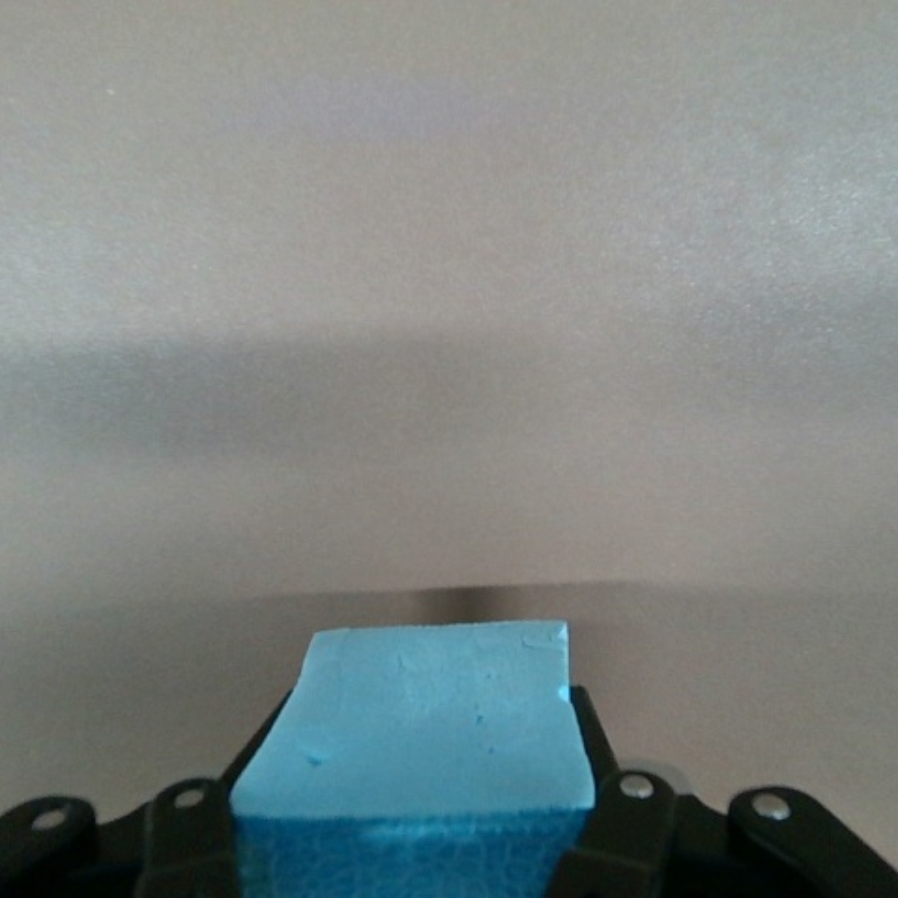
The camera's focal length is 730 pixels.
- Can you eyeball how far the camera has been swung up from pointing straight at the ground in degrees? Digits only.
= 12
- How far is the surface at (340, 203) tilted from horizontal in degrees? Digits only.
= 0
